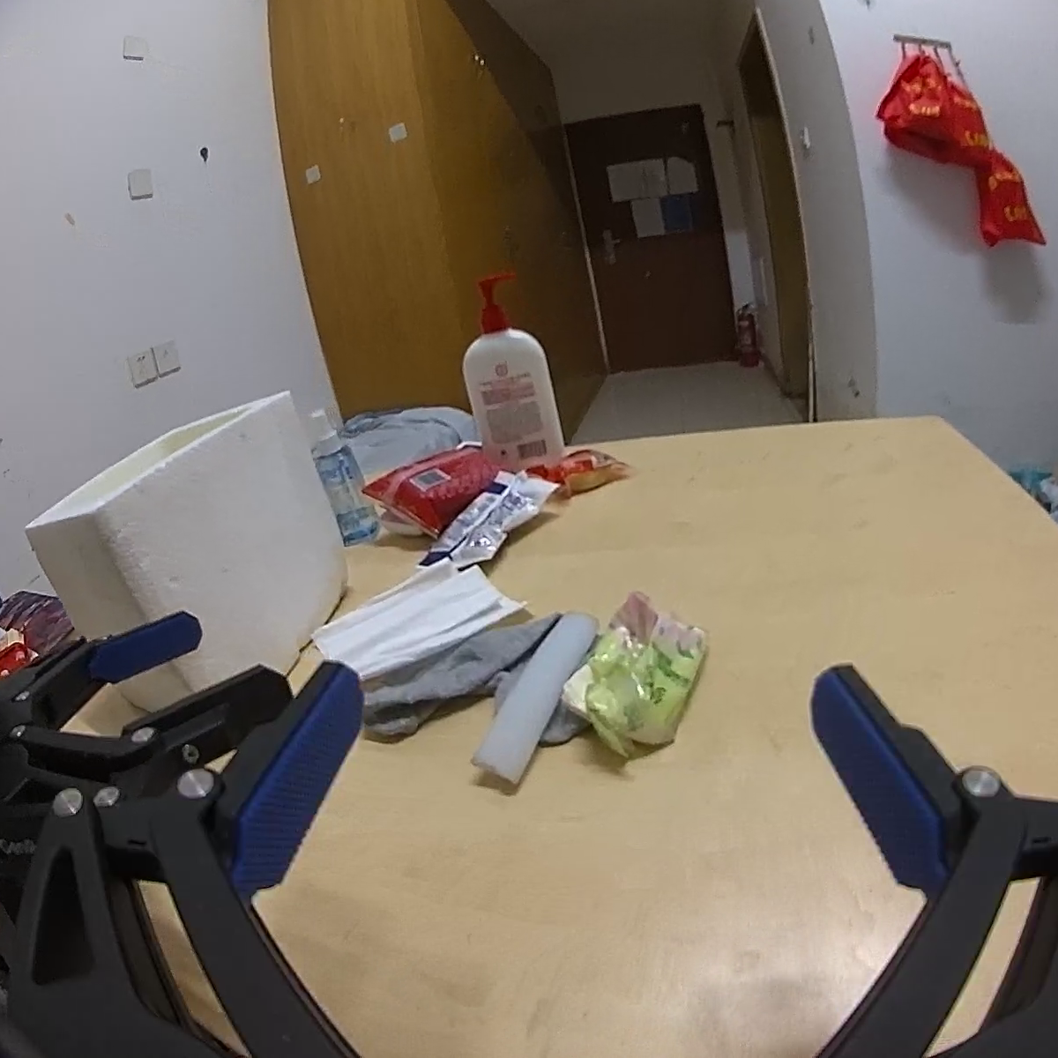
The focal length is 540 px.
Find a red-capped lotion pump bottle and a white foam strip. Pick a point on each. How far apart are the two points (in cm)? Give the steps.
Red-capped lotion pump bottle: pixel (510, 388), depth ≈ 49.4 cm
White foam strip: pixel (536, 701), depth ≈ 24.0 cm
Offset across the image ≈ 20.9 cm
Depth offset = 49.4 - 24.0 = 25.4 cm
Total distance = sqrt(offset across the image^2 + depth offset^2) = sqrt(20.9^2 + 25.4^2) = 32.9 cm
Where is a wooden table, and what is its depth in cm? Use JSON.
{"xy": [849, 574], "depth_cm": 30.7}
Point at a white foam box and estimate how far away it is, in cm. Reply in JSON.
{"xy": [204, 529], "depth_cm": 25.5}
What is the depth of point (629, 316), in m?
4.00
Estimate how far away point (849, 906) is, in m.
0.14
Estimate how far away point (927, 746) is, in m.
0.07
